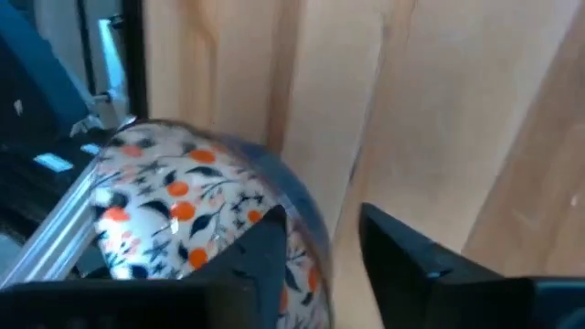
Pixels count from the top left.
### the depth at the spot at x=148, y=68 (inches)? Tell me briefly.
6.8 in.

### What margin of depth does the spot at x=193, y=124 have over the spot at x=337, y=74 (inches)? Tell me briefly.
Roughly 1.8 in.

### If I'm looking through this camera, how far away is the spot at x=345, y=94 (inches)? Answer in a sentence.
It's 4.9 in away.

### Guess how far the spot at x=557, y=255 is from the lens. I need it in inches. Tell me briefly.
Roughly 4.1 in from the viewpoint.

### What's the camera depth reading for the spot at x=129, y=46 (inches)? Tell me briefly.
6.8 in, roughly.

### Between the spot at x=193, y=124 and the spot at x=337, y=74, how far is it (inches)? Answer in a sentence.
I'd say 3.5 in.

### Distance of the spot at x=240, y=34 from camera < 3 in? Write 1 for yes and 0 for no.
0

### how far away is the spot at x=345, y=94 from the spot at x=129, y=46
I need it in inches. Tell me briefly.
Best guess: 5.3 in.

